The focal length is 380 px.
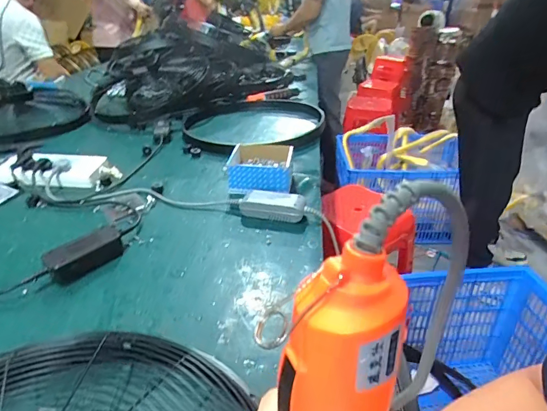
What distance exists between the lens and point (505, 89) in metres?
1.113

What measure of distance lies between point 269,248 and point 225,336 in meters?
0.195

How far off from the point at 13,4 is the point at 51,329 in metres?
1.756

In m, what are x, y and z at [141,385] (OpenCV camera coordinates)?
(-0.148, 0.201, 0.425)

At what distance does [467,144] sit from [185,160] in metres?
0.868

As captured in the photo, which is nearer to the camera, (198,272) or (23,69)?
(198,272)

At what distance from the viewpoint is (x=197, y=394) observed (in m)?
0.424

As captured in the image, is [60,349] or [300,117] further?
[300,117]

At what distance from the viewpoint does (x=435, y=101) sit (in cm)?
255.0

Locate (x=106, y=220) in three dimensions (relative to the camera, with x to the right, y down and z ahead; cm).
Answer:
(-32.0, 2.9, 72.7)

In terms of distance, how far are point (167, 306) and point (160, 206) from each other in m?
0.278

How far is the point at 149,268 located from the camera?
0.620m

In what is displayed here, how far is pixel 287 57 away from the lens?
7.257 feet

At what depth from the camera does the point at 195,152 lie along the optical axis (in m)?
1.002

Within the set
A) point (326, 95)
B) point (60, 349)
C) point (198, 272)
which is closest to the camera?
point (60, 349)

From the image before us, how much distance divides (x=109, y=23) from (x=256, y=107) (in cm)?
141.6

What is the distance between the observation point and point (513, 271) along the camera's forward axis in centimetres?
106.2

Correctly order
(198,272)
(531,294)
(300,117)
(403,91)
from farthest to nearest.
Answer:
(403,91)
(300,117)
(531,294)
(198,272)

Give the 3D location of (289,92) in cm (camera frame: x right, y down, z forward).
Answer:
(5.9, -41.9, 140.7)

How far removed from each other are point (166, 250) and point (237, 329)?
224 millimetres

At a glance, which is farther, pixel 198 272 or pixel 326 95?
pixel 326 95

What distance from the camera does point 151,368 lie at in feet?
1.435

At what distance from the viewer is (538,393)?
329 millimetres
